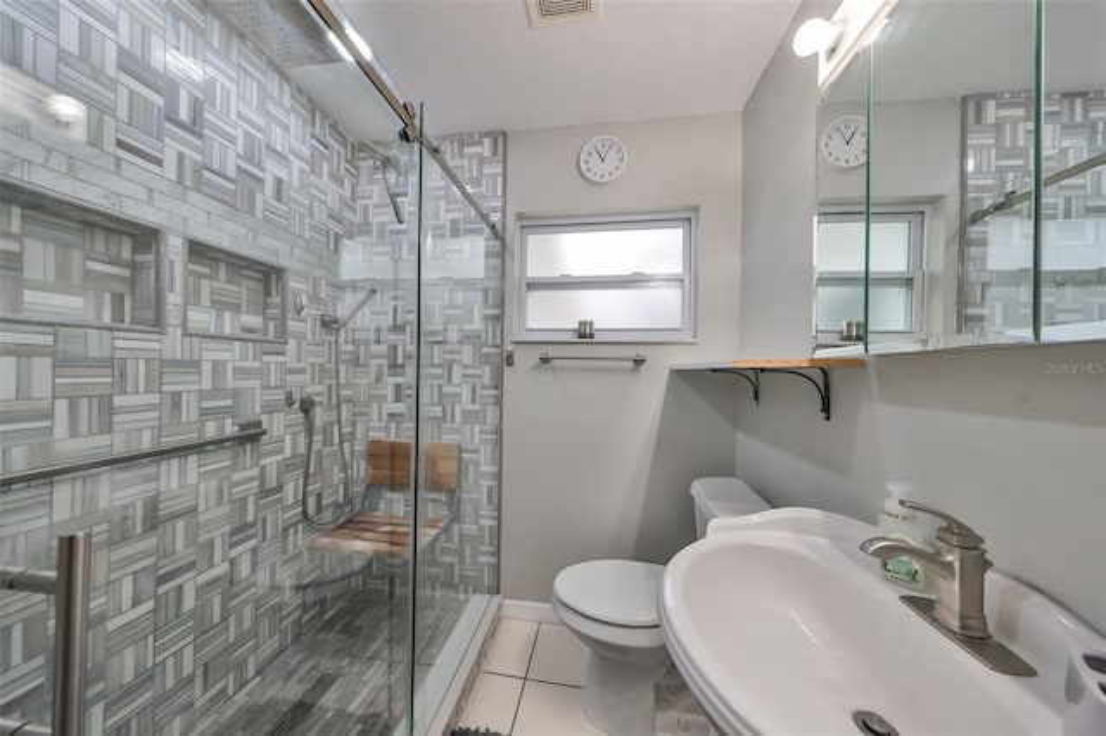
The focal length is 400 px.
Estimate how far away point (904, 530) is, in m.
0.766
